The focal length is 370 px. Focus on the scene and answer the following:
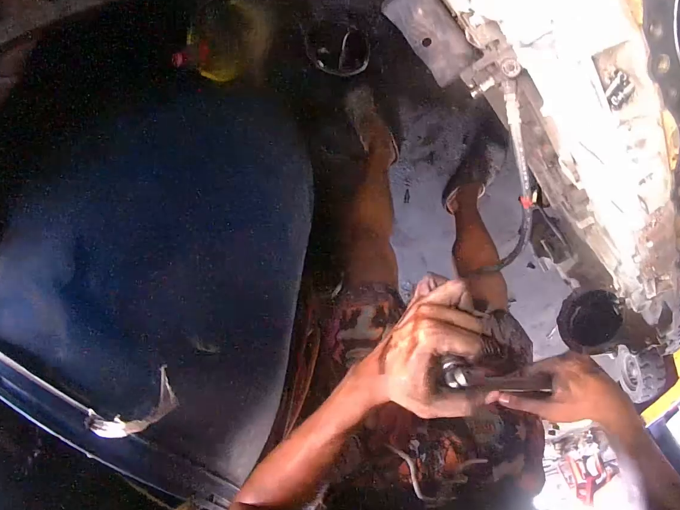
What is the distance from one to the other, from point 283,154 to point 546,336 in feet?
5.19

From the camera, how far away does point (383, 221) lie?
79.4 centimetres

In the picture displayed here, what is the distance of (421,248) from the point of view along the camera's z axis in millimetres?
1394

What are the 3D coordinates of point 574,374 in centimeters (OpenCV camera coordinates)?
(25.8, 14.4, 34.3)

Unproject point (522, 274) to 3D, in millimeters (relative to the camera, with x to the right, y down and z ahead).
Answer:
(747, 89, 1396)

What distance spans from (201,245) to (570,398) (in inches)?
22.37

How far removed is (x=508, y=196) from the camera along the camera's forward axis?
1.04m

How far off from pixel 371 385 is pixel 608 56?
1.140 ft

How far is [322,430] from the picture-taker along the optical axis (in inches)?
13.19

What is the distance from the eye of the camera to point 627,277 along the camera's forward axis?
47.1 cm

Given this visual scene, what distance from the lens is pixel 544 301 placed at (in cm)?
153.0

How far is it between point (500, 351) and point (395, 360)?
0.33m

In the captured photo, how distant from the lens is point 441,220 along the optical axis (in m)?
1.24

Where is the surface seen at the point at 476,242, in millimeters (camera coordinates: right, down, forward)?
(349, -30, 903)

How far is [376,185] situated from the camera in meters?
0.84

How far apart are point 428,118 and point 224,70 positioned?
0.61m

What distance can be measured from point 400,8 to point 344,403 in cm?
51.9

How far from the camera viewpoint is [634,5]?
140 mm
